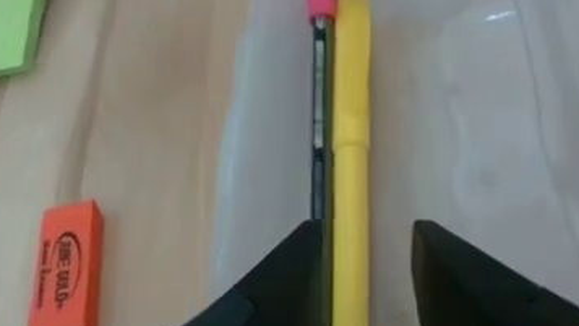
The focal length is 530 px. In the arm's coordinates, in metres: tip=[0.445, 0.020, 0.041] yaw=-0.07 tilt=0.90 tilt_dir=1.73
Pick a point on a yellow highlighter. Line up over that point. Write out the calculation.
Yellow highlighter: pixel (351, 206)
Going straight down, the gripper lands at: (395, 290)
Gap right in the picture ≈ -0.010 m
Gap up in the picture ≈ 0.022 m
Picture right, in the arm's axes = (cos(yaw), sin(yaw)) = (cos(-0.07), sin(-0.07)) = (0.998, -0.070)
Picture up, in the arm's axes = (-sin(yaw), cos(yaw)) = (0.070, 0.998)
Move = gap right · picture right + gap up · picture up = -0.010 · (0.998, -0.070) + 0.022 · (0.070, 0.998) = (-0.008, 0.023) m
Target = tip + move = (0.445, 0.020) + (-0.008, 0.023) = (0.437, 0.043) m
Length of the move = √((-0.008)² + 0.023²) = 0.024 m
Lined up to begin with (within 0.02 m)? 0.024 ≥ 0.02, so no
